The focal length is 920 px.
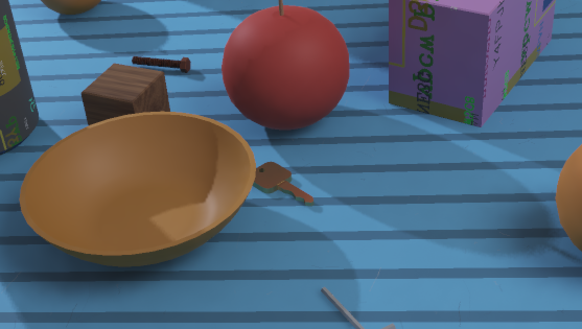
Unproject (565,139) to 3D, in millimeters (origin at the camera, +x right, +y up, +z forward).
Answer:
(160, 15, 546)

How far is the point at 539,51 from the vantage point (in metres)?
0.62

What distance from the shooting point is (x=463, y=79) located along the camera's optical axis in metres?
0.55

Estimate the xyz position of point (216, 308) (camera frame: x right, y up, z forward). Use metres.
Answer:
(-0.036, -0.071, 0.450)

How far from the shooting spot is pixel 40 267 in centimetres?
48.1

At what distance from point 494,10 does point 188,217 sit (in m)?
0.21

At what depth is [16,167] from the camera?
0.56 m

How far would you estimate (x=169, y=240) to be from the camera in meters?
0.49

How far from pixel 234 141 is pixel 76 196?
3.73 inches

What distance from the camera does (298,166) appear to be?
541mm

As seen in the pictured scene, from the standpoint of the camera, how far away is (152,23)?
0.70 metres

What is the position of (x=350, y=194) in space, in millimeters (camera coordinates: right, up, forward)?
(33, -17, 516)

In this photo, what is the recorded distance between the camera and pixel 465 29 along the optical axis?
20.84 inches

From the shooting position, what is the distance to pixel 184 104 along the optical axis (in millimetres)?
604
